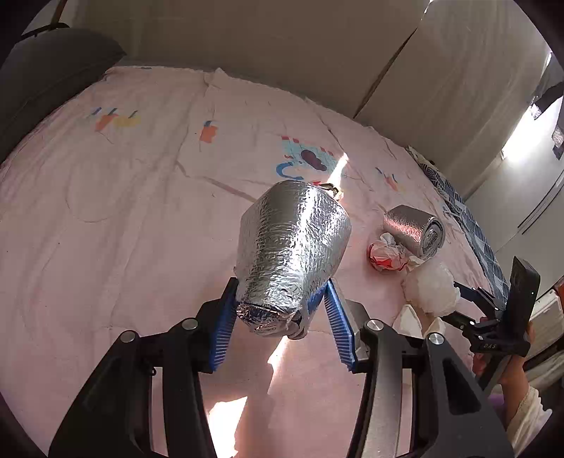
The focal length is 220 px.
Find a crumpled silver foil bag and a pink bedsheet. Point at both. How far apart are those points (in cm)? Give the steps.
Crumpled silver foil bag: pixel (292, 246), depth ≈ 10.1 cm
Pink bedsheet: pixel (123, 229), depth ≈ 15.2 cm
Difference across the image ≈ 14.2 cm
Depth difference = 15.2 - 10.1 = 5.1 cm
Total distance = √(difference across the image² + depth difference²) = √(14.2² + 5.1²) = 15.1 cm
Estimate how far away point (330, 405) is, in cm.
12.8
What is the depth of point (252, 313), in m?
0.09
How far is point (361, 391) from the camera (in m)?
0.14
